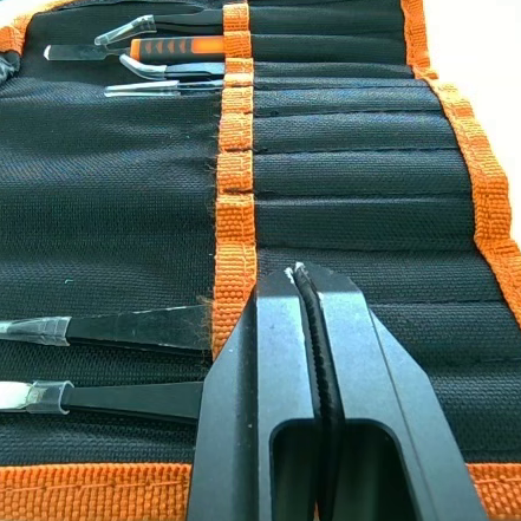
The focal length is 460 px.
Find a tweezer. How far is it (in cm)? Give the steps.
Pixel: (207, 21)
Edges: (109, 31), (222, 20)
Size in pixels = sqrt((222 - 109)^2 + (31 - 20)^2) = 114 px
True size: about 4.6 cm
Depth = focal length * true size / size in pixels = 460 * 4.6 / 114 = 18.6 cm
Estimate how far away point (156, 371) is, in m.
0.101
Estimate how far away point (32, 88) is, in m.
0.171
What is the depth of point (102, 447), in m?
0.091
